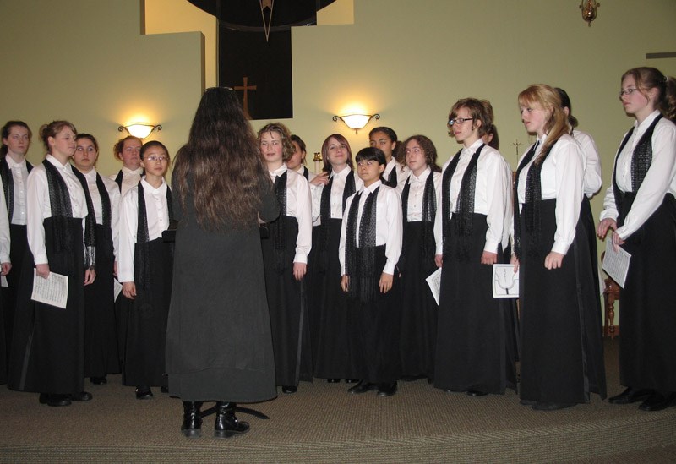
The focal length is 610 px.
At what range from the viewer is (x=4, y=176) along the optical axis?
4590mm

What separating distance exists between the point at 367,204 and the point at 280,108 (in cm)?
438

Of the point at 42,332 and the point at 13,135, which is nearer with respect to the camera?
the point at 42,332

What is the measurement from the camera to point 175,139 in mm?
7734

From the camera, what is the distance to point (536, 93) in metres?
3.43

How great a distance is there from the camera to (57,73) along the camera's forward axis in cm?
784

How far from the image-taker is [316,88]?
761 cm

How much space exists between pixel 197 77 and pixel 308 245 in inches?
176

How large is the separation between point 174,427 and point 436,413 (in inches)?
55.8

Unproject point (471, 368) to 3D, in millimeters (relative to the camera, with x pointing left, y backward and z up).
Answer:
(-814, -3734, -837)

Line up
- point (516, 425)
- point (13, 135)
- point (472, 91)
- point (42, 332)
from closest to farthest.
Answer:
point (516, 425), point (42, 332), point (13, 135), point (472, 91)

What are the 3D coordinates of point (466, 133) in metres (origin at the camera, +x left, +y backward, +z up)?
(-0.81, -3.87, 0.63)

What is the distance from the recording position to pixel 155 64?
7.77m

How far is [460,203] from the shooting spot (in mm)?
3807

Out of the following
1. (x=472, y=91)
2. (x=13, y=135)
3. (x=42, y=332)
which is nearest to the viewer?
(x=42, y=332)

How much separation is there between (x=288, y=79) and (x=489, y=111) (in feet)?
15.8

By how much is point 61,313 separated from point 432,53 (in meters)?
5.34

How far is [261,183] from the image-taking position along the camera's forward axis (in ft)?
9.44

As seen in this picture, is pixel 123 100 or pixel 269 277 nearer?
pixel 269 277

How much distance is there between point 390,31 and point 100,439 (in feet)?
19.6

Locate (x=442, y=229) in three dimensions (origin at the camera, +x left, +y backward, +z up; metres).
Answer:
(-0.68, -3.98, 0.02)

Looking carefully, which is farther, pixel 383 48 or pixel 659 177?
pixel 383 48

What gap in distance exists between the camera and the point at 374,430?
3.06 m
